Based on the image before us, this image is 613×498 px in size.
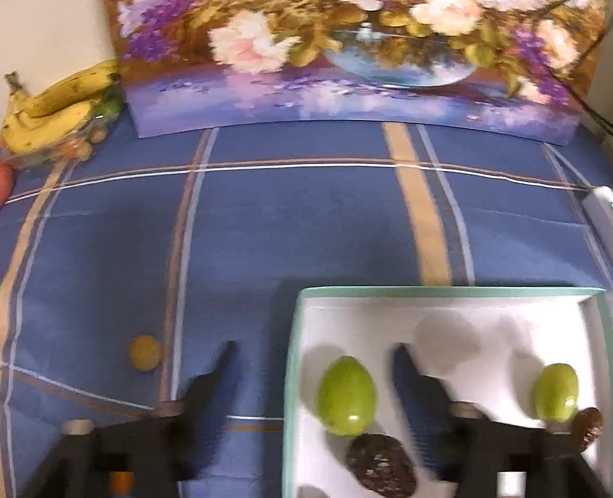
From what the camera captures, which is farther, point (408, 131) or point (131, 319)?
point (408, 131)

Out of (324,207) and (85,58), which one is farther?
(85,58)

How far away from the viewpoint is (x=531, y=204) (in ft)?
0.936

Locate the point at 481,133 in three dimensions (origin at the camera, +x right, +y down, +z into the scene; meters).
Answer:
(0.219, -0.148, 0.340)

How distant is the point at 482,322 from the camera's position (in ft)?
0.737

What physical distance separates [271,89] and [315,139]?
7.3 cm

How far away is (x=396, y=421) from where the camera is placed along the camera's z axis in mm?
192

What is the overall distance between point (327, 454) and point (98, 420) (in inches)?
7.15

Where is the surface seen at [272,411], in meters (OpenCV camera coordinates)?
(-0.024, 0.112, 0.200)

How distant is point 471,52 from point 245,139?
0.888 feet

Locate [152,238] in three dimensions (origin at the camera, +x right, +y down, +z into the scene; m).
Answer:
(-0.140, -0.011, 0.265)

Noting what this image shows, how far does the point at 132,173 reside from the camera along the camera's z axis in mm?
308

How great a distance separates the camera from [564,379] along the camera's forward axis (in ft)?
0.534

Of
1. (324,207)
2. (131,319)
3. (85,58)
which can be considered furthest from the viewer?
(85,58)

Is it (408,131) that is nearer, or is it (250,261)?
(250,261)

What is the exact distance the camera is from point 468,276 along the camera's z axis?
241 millimetres

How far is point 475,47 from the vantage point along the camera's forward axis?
26.1cm

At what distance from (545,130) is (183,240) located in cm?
46.7

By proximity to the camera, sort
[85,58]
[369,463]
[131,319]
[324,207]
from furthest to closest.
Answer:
[85,58] → [324,207] → [131,319] → [369,463]

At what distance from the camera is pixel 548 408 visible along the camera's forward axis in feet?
0.535

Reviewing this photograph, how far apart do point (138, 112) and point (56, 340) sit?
0.866ft

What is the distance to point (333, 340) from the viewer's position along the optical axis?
0.727ft

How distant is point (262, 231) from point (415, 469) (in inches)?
8.54
